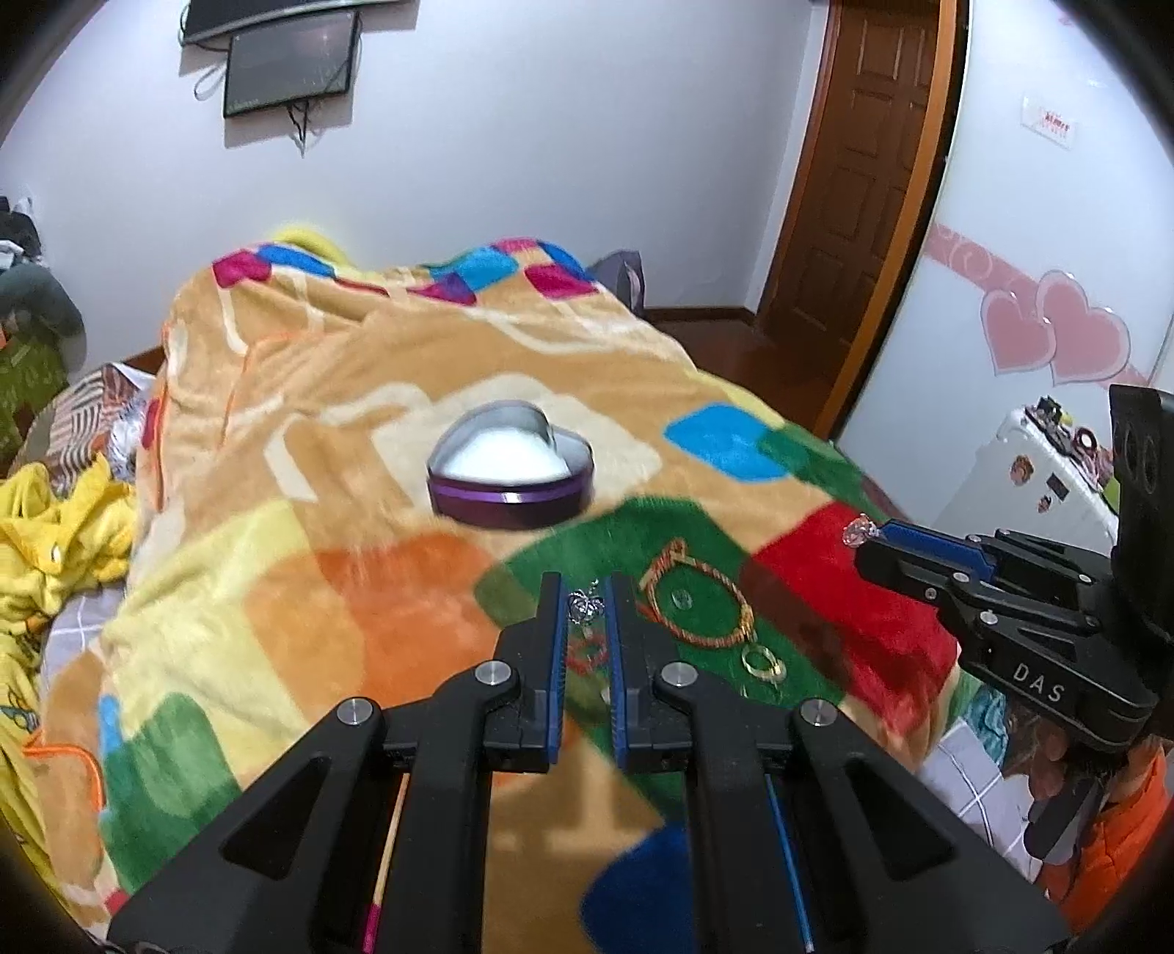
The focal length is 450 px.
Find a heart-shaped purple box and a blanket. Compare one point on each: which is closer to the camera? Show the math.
Heart-shaped purple box: at (540, 505), depth: about 25.5 cm
Blanket: at (299, 577), depth: about 18.0 cm
Depths: 18.0 < 25.5
Closer to the camera: blanket
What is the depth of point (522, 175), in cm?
129.1
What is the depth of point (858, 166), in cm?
132.2
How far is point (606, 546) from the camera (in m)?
0.26
